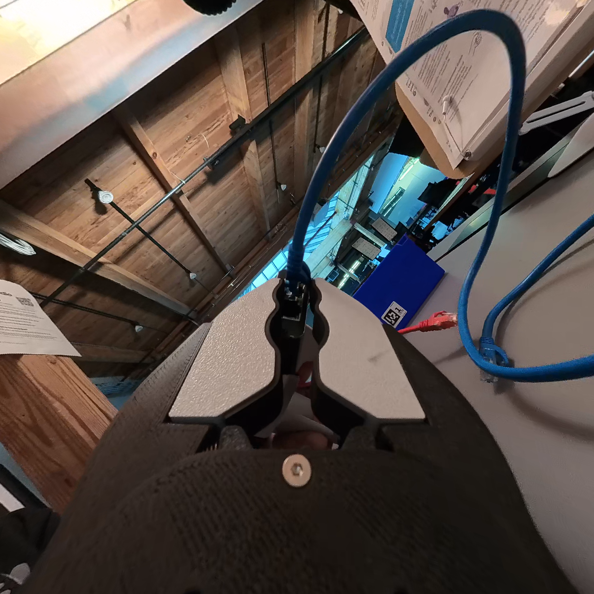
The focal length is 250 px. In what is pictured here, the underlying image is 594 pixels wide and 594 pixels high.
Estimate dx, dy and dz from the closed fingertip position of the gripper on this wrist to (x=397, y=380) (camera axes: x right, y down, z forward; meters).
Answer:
(0.029, 0.033, -0.072)

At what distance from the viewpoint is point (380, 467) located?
5.1cm

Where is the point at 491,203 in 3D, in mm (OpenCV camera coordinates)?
(428, -207, 549)

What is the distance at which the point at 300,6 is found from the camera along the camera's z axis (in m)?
2.869

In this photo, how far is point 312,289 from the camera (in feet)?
0.401

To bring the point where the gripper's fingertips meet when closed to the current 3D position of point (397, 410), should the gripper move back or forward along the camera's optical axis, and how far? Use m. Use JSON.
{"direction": "back", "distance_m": 0.079}

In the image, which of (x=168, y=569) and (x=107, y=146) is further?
(x=107, y=146)

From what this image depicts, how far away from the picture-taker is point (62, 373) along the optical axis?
0.802 metres

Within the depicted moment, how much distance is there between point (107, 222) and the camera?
2.843 meters

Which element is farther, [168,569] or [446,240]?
[446,240]

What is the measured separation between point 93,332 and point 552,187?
189.58 inches

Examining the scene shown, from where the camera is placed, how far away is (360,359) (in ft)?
0.262

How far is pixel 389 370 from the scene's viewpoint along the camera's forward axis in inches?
3.02

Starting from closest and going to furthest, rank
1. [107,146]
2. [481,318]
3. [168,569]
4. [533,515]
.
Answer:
[168,569] → [533,515] → [481,318] → [107,146]

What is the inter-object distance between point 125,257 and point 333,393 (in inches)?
158.07

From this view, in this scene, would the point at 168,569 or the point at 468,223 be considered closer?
the point at 168,569

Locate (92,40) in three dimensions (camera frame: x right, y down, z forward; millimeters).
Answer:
(-1166, -1465, 1425)

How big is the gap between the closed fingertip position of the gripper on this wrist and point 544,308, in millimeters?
170

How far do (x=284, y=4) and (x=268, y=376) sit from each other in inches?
168.83

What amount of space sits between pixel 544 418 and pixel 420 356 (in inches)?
3.59

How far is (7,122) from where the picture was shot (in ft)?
4.039

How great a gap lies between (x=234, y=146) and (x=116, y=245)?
1.906 metres

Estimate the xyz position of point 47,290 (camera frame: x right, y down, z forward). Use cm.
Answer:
(-277.3, -7.4, 276.6)

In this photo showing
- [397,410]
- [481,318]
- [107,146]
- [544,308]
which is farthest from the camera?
[107,146]

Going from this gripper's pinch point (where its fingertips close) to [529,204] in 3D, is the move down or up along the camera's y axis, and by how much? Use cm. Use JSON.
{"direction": "up", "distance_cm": 11.9}

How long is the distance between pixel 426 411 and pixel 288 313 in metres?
0.079

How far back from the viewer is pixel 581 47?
21.6 centimetres
